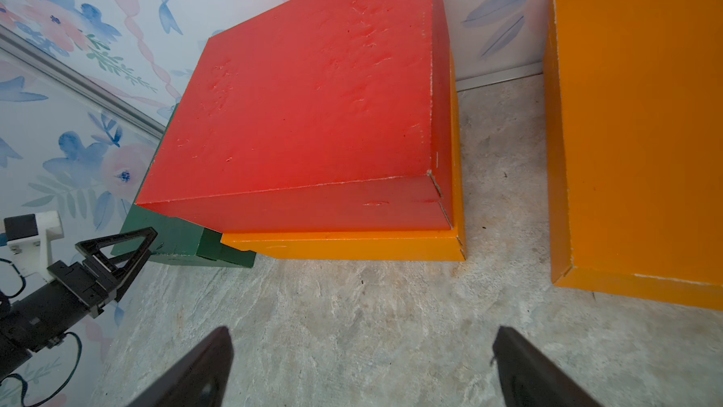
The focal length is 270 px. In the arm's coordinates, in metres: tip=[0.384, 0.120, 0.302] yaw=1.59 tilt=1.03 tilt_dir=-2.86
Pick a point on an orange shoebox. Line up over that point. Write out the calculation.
Orange shoebox: at (660, 66)
Spot straight below the gripper: (466, 349)
Offset right in the image ≈ 0.219 m
Offset up in the image ≈ 0.213 m
Image right, in the arm's axes = (cos(yaw), sin(yaw)) = (cos(1.59), sin(1.59)) = (-0.019, 1.000)
Image up, in the arm's axes = (-sin(yaw), cos(yaw)) = (-1.000, -0.019)
Move = offset right * image right + offset up * image up = 0.219 * (-0.019, 1.000) + 0.213 * (-1.000, -0.019) = (-0.217, 0.215) m
Target = tip + move = (0.384, 0.120) + (-0.217, 0.215) = (0.167, 0.335) m
Length of the move = sqrt((-0.217)^2 + 0.215^2) = 0.305 m
Lined up before the move (within 0.02 m)? 0.305 >= 0.02, so no
